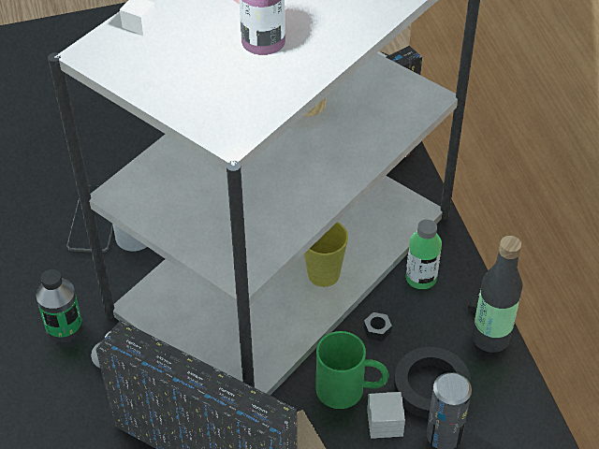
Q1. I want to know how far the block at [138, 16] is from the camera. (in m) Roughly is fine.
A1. 1.4

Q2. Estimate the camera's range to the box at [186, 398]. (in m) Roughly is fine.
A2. 1.5

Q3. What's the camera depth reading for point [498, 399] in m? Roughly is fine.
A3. 1.7

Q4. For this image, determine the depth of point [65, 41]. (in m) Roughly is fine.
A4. 2.3

